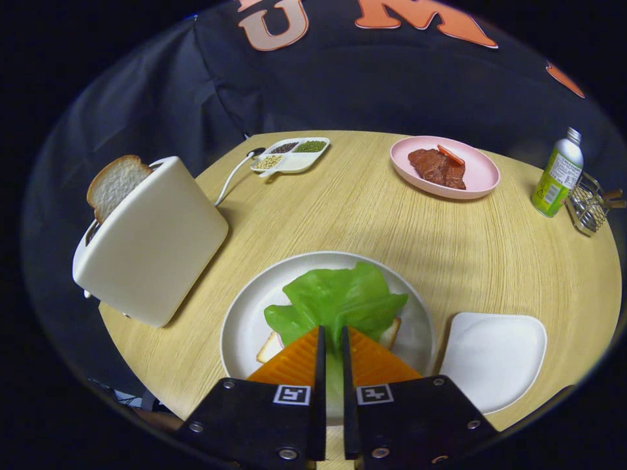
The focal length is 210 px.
[request] I'm trying to figure out if the round plate at <243, 320> or the worktop at <367, 209> is closer to the camera. Which?
[reply] the round plate
[request] Would you say the toaster at <152, 242> or the leafy greens at <338, 300> is farther from the camera?
[reply] the toaster
[request] The white tray at <492, 360> is how far from the toaster at <152, 242>?
[reply] 39.1 cm
[request] I want to know how far the spot at pixel <484, 307> is from the camera.
[reply] 16.0 cm
[request] quick q: the spot at pixel <231, 230> farther from cam than the white tray at <492, 360>?
[reply] yes
[request] Compute the norm of the vector from the round plate at <243, 320> to the worktop at <367, 209>.
[reply] 23.1 cm
